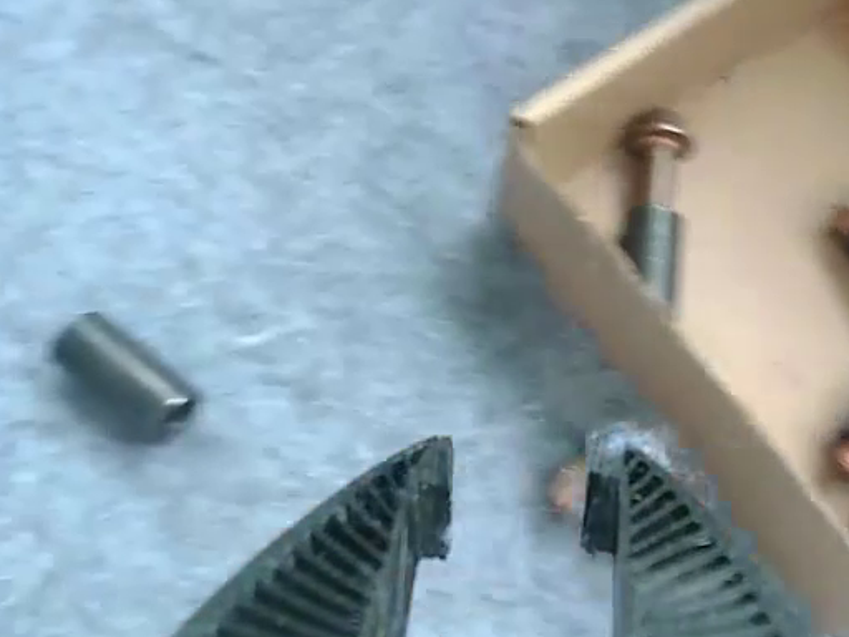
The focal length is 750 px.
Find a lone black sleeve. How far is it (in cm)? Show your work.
Position in the image: (123, 374)
Edges: (72, 322), (180, 427)
Apparent size = √((180 - 72)² + (427 - 322)²) = 151 px
Physical size ≈ 3.7 cm
Depth = focal length × physical size / apparent size = 750 × 3.7 / 151 = 18.4 cm
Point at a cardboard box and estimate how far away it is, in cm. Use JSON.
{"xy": [616, 276], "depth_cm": 18.0}
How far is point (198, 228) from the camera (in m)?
0.214
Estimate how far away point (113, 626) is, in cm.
18.1
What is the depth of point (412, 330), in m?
0.213
